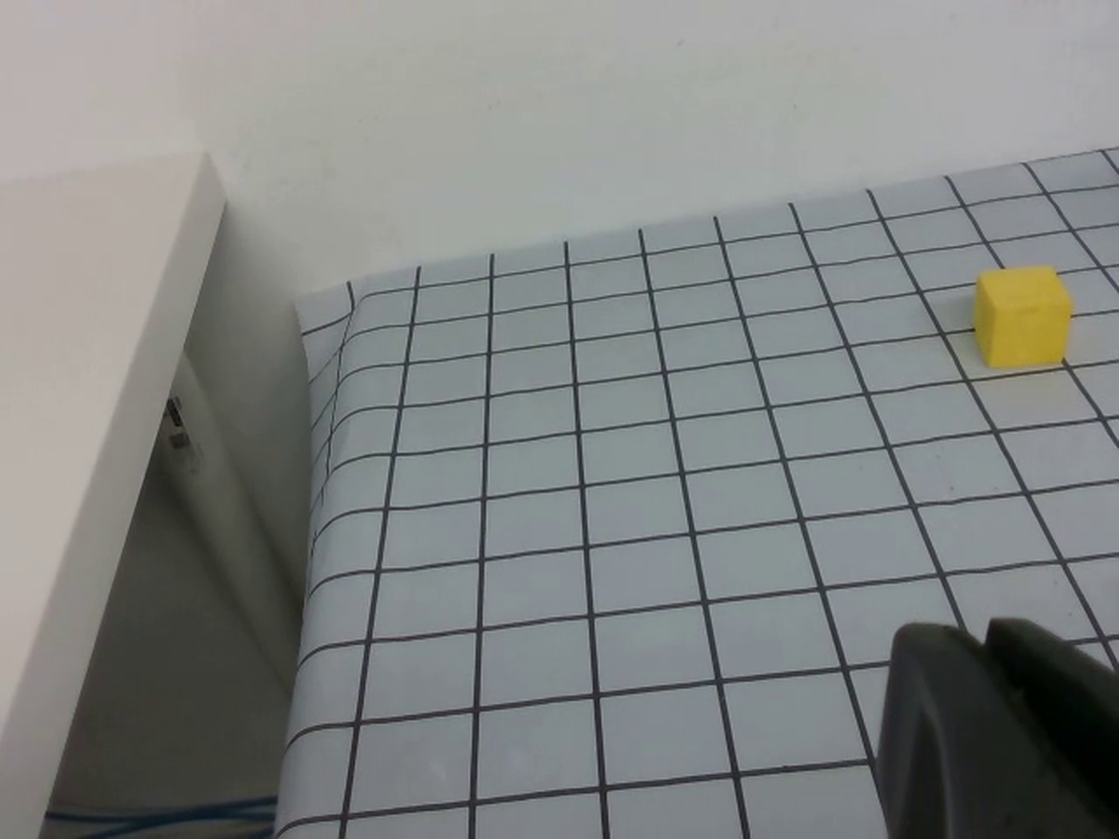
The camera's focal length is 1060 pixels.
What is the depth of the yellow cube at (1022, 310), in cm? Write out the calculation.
Physical size ≈ 5.2 cm
Endpoints: (1022, 268), (1022, 364)
Apparent size = 364 − 268 = 96 px
Distance from the camera = focal length × physical size / apparent size = 1060 × 5.2 / 96 = 57.4 cm
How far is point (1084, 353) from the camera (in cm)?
57.6
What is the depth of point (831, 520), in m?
0.512
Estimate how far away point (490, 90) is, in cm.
67.5
